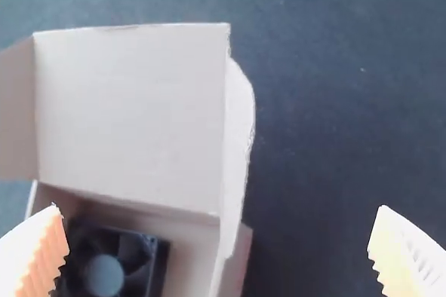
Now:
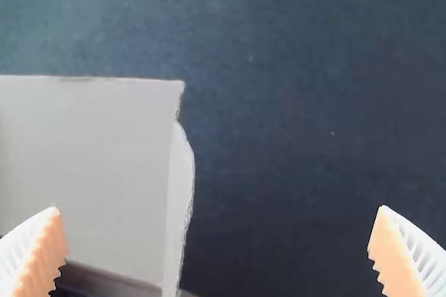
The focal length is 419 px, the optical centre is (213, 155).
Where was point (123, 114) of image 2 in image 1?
[172, 58]
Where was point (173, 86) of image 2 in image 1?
[219, 28]
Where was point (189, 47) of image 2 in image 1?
out of view
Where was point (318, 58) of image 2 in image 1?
[346, 1]
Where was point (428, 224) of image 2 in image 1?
out of view
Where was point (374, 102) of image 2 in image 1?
[401, 43]
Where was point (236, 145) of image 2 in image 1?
[274, 84]
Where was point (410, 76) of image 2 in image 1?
[432, 19]
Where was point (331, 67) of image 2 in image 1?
[359, 9]
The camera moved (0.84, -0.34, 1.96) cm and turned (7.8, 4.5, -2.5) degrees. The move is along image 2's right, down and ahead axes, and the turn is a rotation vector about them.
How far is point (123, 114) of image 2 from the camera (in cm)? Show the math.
In image 1: (172, 58)
Lens distortion: small
Without the rotation = (172, 58) rotated by (-7.8, -4.5, 2.5) degrees = (143, 114)
Parallax in x = 143 - 123 = 20 px
Pixels from centre = 143 - 213 = -70 px
Depth = (focal length * move right - pixels from centre * move ahead) / parallax = (419 * 0.84 - (-70) * 1.96) / 20 = (351.96 - (-137.2)) / 20 = 489.16 / 20 = 24.5 cm
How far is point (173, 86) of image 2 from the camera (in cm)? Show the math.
In image 1: (219, 28)
Lens distortion: too large to triangulate
Depth ≈ 22.9 cm
